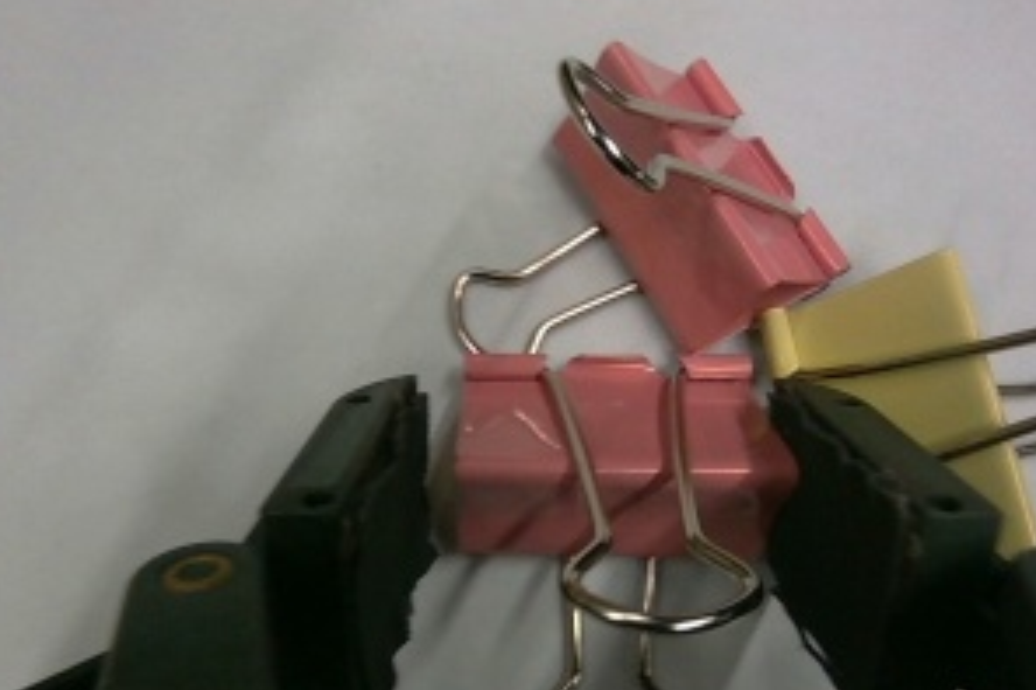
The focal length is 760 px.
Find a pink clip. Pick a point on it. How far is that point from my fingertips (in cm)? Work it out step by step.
Where the fingertips would meet: pixel (589, 464), depth: about 11.4 cm
Pink clip: pixel (729, 257), depth: about 10.1 cm
Forward = object depth - fingertip depth = 10.1 - 11.4 = -1.3 cm
Right of the fingertips: about 1.8 cm
Down from the fingertips: about -2.8 cm
Straight-line distance = sqrt(forward^2 + right^2 + down^2) = sqrt((-1.3)^2 + 1.8^2 + (-2.8)^2) = 3.6 cm
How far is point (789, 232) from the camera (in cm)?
11.1
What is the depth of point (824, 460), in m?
0.080
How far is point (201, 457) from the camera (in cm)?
11.3
